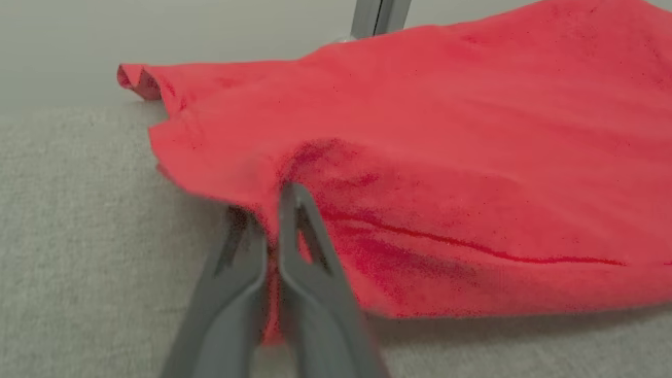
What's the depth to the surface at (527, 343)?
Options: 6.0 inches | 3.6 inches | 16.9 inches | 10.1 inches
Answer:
6.0 inches
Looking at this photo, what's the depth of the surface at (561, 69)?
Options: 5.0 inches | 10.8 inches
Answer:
10.8 inches
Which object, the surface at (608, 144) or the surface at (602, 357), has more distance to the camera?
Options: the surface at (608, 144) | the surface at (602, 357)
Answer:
the surface at (608, 144)
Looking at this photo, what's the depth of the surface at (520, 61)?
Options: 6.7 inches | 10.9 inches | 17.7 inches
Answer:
10.9 inches
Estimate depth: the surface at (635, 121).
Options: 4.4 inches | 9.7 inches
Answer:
9.7 inches
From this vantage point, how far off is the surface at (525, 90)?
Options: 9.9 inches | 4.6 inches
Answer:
9.9 inches
